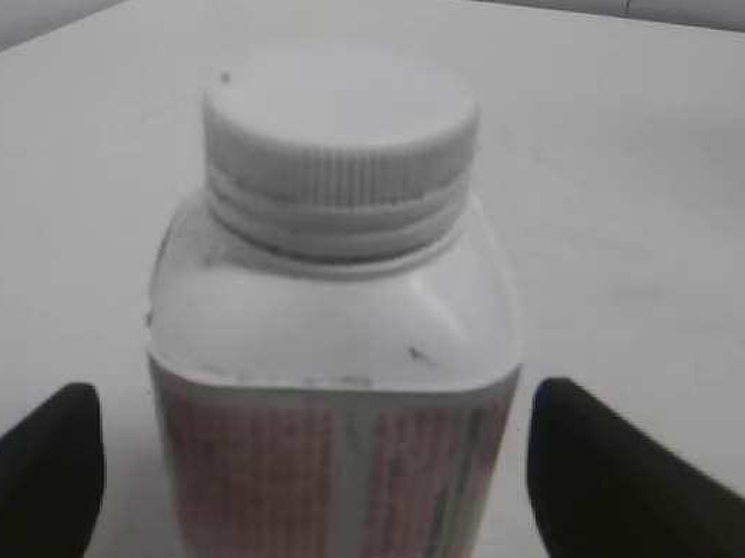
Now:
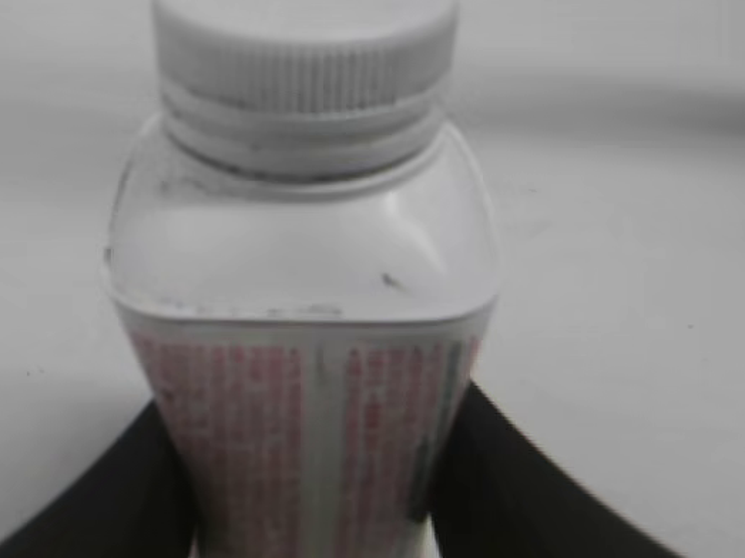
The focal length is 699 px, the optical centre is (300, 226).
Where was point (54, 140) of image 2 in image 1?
[164, 169]
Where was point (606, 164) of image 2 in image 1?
[718, 232]
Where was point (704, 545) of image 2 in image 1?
out of view
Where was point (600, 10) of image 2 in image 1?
[712, 65]
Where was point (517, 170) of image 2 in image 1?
[623, 231]
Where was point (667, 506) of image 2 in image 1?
out of view
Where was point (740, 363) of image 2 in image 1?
out of view
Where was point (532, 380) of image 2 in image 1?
hidden
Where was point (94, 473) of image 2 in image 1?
on the gripper
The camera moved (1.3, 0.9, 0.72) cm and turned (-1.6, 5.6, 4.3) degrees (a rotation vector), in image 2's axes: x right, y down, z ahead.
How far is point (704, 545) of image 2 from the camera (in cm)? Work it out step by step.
Same point in image 1: out of view, so can't triangulate
Estimated depth ≈ 16.0 cm
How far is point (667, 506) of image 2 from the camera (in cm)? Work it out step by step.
Same point in image 1: out of view, so can't triangulate
Estimated depth ≈ 16.9 cm
